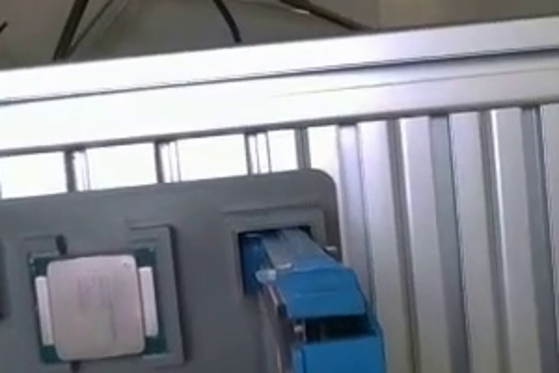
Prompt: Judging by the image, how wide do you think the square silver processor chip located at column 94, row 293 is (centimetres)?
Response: 4.2

